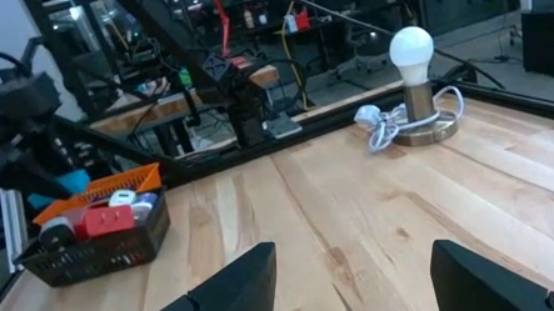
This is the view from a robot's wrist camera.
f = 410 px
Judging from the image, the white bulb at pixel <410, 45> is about 8.2 cm long.
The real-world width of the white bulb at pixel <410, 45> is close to 5.8 cm.
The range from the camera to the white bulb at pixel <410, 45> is 57.3 cm.
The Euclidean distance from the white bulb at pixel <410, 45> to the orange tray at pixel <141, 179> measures 44.2 cm.
